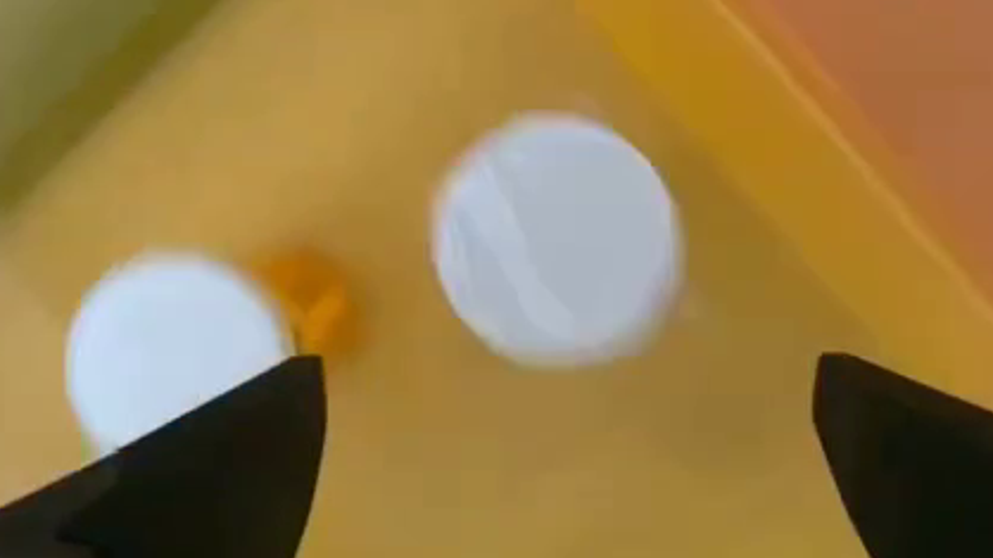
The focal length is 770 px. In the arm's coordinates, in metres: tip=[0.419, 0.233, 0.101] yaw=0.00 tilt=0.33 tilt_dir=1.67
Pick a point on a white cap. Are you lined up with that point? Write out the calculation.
White cap: pixel (554, 241)
Going straight down, the gripper lands at: (565, 357)
Gap right in the picture ≈ -0.002 m
Gap up in the picture ≈ 0.022 m
Picture right, in the arm's axes = (cos(yaw), sin(yaw)) = (cos(0.00), sin(0.00)) = (1.000, 0.000)
Picture up, in the arm's axes = (-sin(yaw), cos(yaw)) = (0.000, 1.000)
Move = gap right * picture right + gap up * picture up = -0.002 * (1.000, 0.000) + 0.022 * (0.000, 1.000) = (-0.002, 0.022) m
Target = tip + move = (0.419, 0.233) + (-0.002, 0.022) = (0.417, 0.255) m
Distance to move = sqrt((-0.002)^2 + 0.022^2) = 0.022 m
Lined up (within 0.02 m)? 0.022 >= 0.02, so no
